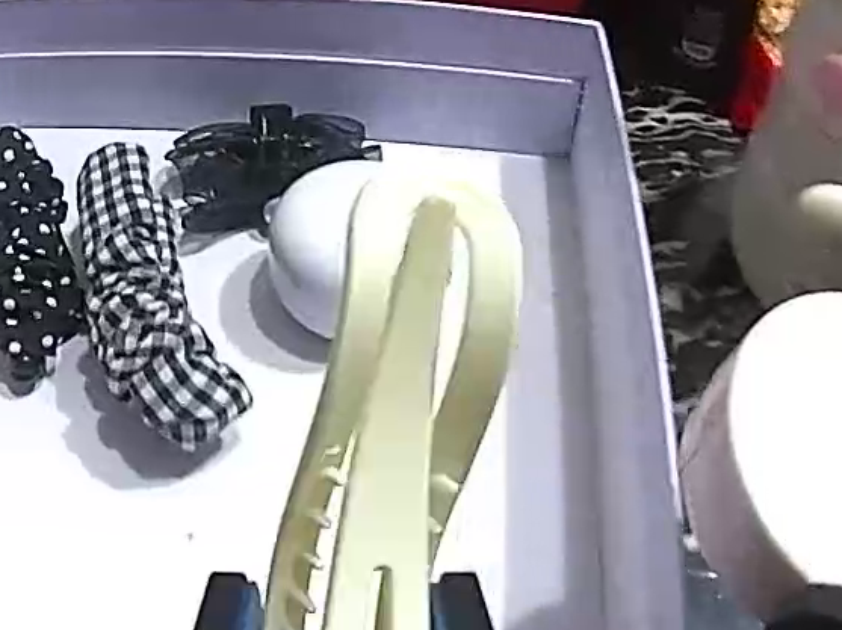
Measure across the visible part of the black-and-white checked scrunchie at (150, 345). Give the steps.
True span: about 2.6 cm
Edges: (88, 325), (182, 284)
Span in pixels = sqrt((182 - 88)^2 + (325 - 284)^2) = 103 px
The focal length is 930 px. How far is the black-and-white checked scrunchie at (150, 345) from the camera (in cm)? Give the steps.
Depth = focal length * true span / span in pixels = 930 * 2.6 / 103 = 23.5 cm
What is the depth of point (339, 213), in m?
0.241
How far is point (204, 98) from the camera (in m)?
0.304
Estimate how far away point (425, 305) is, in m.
0.106
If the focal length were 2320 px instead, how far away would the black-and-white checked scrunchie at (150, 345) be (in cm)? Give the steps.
Depth = focal length * true span / span in pixels = 2320 * 2.6 / 103 = 58.6 cm
